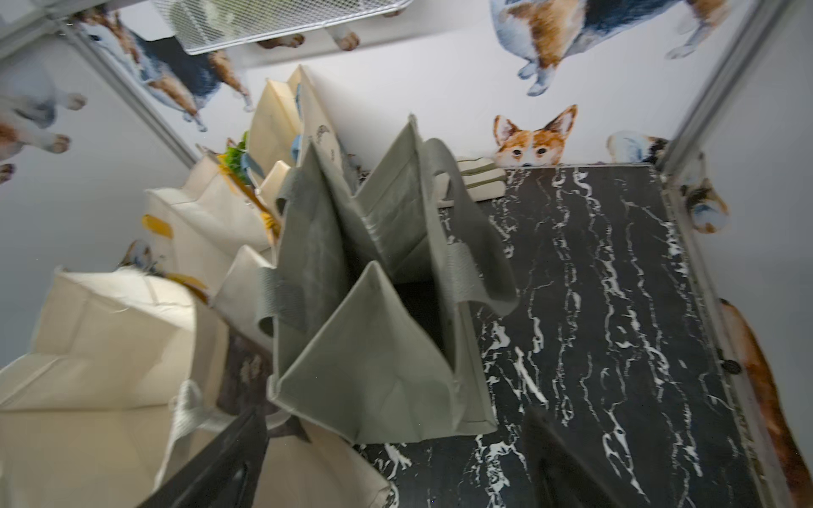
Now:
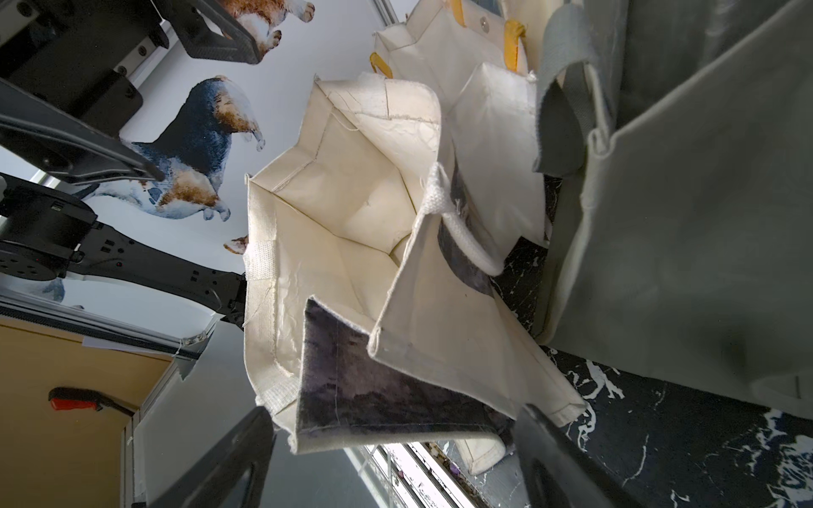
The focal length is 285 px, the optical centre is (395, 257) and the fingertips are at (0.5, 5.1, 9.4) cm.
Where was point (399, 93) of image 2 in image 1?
[162, 288]
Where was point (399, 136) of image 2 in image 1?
[174, 316]
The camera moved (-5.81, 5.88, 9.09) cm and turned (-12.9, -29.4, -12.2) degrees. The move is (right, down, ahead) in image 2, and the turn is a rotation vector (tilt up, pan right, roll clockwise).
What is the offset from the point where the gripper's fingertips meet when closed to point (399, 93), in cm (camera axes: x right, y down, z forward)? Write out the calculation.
Match in image 1: (162, 288)
Lens distortion: small, but non-square pixels can throw off triangulation
Estimated depth ≈ 24.7 cm
Right of the camera ≈ 0.4 cm
Down from the camera ≈ -13.3 cm
From the fingertips = (right, down, depth) - fingertips = (0.4, -13.3, 24.7) - (0.5, 5.1, 9.4) = (-0.1, -18.4, 15.3) cm
Would the fingertips close on that exact spot? no
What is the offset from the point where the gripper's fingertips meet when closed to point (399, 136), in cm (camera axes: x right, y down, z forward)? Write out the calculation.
Match in image 1: (174, 316)
Lens distortion: small, but non-square pixels can throw off triangulation
Estimated depth ≈ 27.8 cm
Right of the camera ≈ 0.4 cm
Down from the camera ≈ -11.0 cm
From the fingertips = (right, down, depth) - fingertips = (0.4, -11.0, 27.8) - (0.5, 5.1, 9.4) = (-0.1, -16.1, 18.4) cm
Would the fingertips close on that exact spot? no
